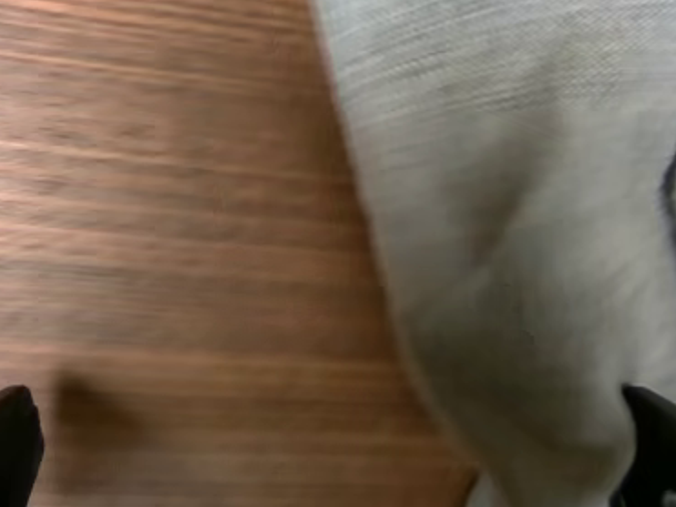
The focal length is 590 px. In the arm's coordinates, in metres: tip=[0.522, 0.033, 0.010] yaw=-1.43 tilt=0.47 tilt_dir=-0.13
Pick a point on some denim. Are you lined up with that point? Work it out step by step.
Denim: at (618, 44)
Going straight down, the gripper lands at: (313, 385)
Error right in the picture ≈ 0.060 m
Error up in the picture ≈ 0.066 m
Picture right, in the arm's axes = (cos(yaw), sin(yaw)) = (cos(-1.43), sin(-1.43)) = (0.140, -0.990)
Picture up, in the arm's axes = (-sin(yaw), cos(yaw)) = (0.990, 0.140)
Move = error right · picture right + error up · picture up = 0.060 · (0.140, -0.990) + 0.066 · (0.990, 0.140) = (0.074, -0.050) m
Target = tip + move = (0.522, 0.033) + (0.074, -0.050) = (0.596, -0.017) m
Length of the move = √(0.074² + (-0.050)²) = 0.089 m
Lined up (within 0.02 m)? 0.089 ≥ 0.02, so no
